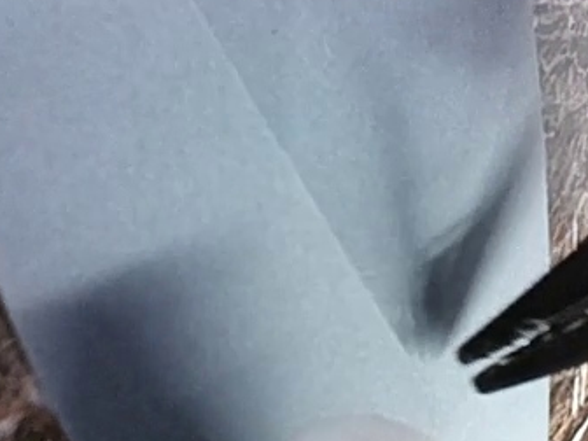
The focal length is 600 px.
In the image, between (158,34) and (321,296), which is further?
(321,296)

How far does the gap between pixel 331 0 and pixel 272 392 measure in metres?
0.06

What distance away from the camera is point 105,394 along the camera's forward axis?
68 millimetres

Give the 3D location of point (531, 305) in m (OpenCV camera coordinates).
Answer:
(0.036, 0.013, 0.085)

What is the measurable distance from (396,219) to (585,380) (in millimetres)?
117

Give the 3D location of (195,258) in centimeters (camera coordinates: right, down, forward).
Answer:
(-1.2, 0.5, 7.4)

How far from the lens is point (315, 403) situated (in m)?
0.09

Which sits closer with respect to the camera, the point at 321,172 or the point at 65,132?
the point at 65,132

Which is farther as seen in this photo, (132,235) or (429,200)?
(429,200)

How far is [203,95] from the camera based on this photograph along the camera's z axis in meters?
0.07

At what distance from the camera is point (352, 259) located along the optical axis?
9.1 cm

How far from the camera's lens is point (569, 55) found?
0.13 metres

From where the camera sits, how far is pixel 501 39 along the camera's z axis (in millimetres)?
108

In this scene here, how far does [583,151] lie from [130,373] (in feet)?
0.41

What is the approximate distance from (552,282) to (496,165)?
35mm

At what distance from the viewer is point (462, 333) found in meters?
0.11

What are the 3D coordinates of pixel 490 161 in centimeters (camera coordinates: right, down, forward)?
(3.8, -1.2, 11.1)

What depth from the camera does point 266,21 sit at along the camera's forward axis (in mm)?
75

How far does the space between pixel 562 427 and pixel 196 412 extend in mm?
136

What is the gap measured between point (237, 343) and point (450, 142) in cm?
5.1

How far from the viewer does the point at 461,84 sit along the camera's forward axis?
0.332 ft
